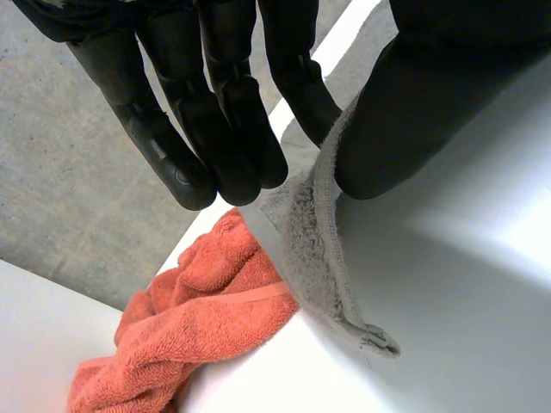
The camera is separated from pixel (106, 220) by 54.2 cm.
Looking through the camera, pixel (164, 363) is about 24.2 cm away.
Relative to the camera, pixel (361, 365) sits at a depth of 17.5 cm.
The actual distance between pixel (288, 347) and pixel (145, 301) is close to 22.8 cm.
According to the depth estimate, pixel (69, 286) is 54.5 cm from the camera.
